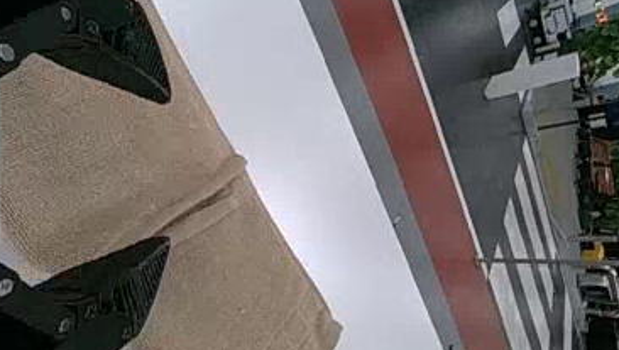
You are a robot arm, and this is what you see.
The surface at [215, 175] — depth?
1. 0.17 meters
2. 0.09 meters
3. 0.32 meters
4. 0.59 meters
=> 3
the depth at the surface at [521, 220]?
1. 1.82 meters
2. 4.68 meters
3. 7.49 meters
4. 2.92 meters
=> 2
For this image, is the camera closer to the surface at [433, 271] or not, when compared with the surface at [464, 264]?
1. No
2. Yes
=> 2
how far away is the surface at [477, 274] from the camera in this shot
1. 2.06 meters
2. 3.28 meters
=> 2
Relative to the camera, is the surface at [225, 90] farther off than the surface at [484, 196]?
1. No
2. Yes
=> 1
